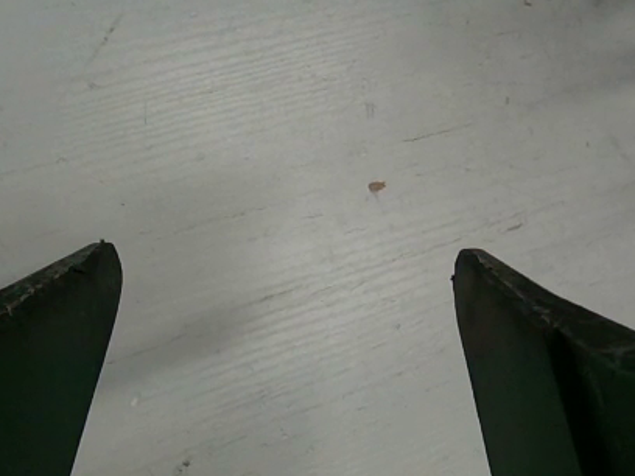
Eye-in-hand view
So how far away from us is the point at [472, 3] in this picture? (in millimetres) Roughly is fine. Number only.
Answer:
242
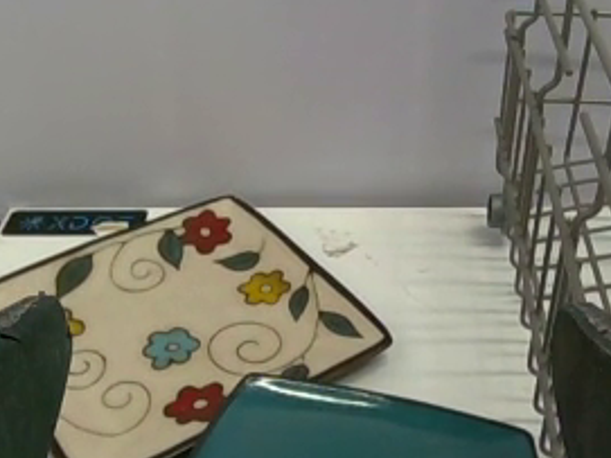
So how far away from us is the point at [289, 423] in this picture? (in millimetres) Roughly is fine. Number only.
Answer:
492
